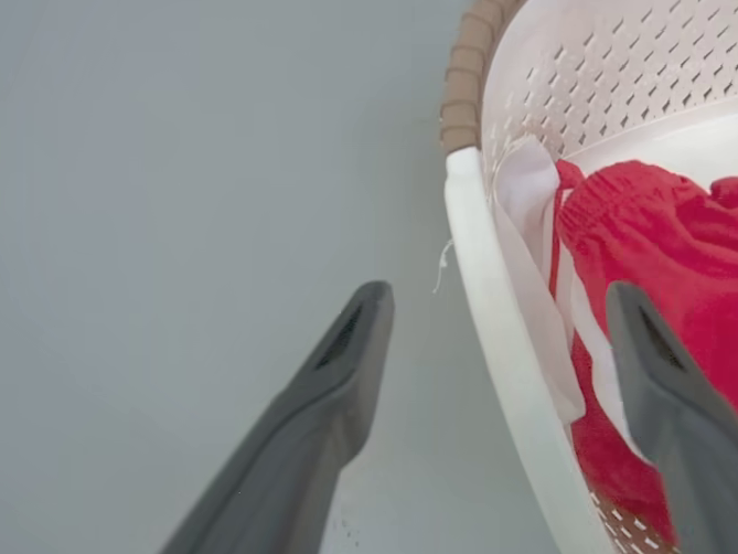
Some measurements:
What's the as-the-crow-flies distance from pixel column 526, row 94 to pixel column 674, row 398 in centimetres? 13.8
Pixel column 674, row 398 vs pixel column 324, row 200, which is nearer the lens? pixel column 674, row 398
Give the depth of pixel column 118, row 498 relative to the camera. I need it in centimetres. 27.4
